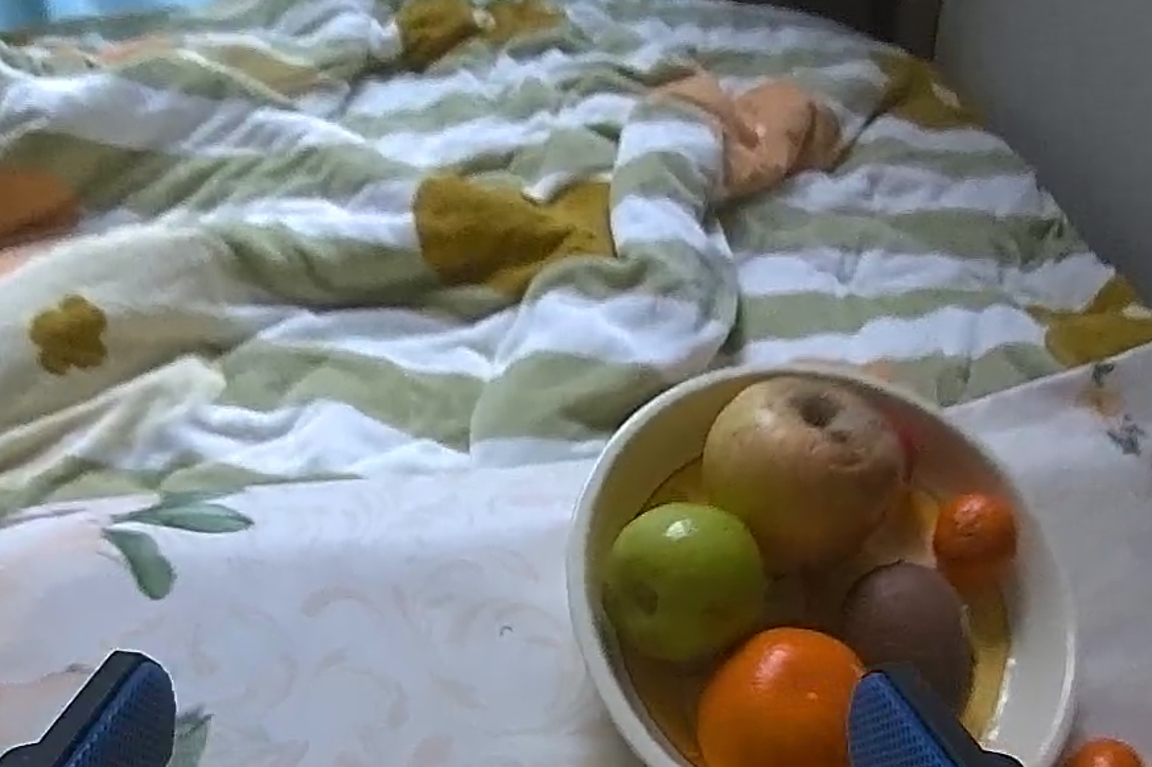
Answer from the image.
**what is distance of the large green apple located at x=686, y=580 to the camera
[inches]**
9.4 inches

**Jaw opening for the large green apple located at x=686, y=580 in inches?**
2.0 inches

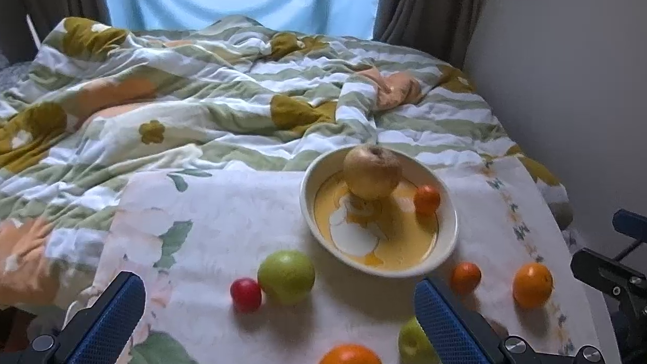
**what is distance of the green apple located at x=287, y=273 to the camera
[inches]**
11.0 inches

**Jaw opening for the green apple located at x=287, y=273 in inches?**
2.0 inches

